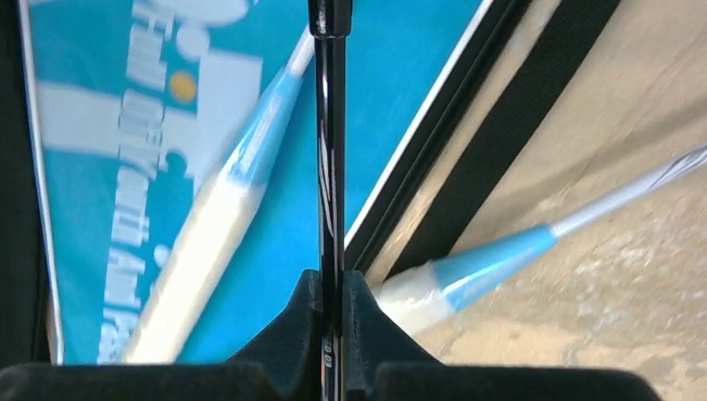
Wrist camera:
From the camera's viewpoint, is the surface at (323, 300) closer in than the surface at (382, 21)?
=> Yes
From the camera's viewpoint, is the surface at (331, 313) closer in than the surface at (419, 126)?
=> Yes
From the camera's viewpoint, is the surface at (696, 364) closer in than the surface at (223, 29)?
=> No
Report the depth value at the surface at (138, 98). (in meters) No need to be exact. Digits only.
=> 0.20
